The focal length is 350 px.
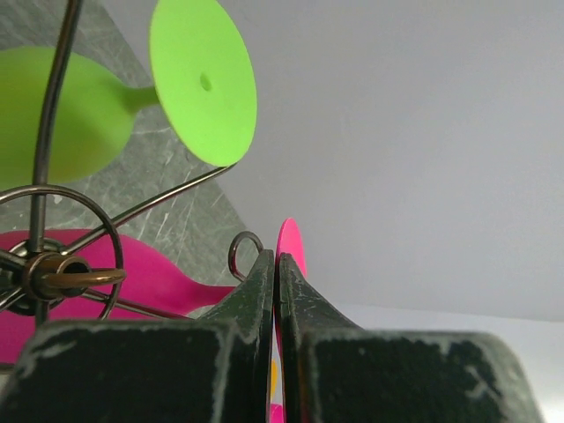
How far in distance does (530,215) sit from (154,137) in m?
0.687

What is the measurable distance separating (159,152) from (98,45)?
0.613ft

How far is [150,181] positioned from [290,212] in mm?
332

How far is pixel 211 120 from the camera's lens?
0.147 metres

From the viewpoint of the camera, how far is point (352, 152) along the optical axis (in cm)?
61.2

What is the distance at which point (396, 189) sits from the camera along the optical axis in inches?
25.83

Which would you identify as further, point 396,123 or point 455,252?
point 455,252

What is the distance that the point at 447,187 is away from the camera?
61.6 centimetres

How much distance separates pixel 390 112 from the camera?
52.6 centimetres

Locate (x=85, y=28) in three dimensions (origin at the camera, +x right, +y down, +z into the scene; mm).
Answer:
(-271, -257, 473)

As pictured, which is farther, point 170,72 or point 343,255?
point 343,255

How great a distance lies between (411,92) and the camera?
1.606ft

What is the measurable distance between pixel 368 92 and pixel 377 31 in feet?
0.295

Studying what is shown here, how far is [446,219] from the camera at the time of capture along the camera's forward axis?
26.97 inches

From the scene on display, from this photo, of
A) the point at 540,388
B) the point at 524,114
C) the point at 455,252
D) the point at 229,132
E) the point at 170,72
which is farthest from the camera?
the point at 540,388

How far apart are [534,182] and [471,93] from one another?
0.214 m

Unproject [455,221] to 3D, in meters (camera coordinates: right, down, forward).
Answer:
(0.347, 0.015, 0.683)

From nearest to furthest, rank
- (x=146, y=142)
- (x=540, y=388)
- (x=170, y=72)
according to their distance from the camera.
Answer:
(x=170, y=72) → (x=146, y=142) → (x=540, y=388)

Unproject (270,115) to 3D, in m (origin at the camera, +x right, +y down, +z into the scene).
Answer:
(-0.019, -0.169, 0.595)

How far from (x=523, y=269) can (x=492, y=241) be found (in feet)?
0.420

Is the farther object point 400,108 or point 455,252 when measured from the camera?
point 455,252

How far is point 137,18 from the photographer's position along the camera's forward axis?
0.509 m

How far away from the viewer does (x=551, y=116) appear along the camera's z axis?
46.6cm
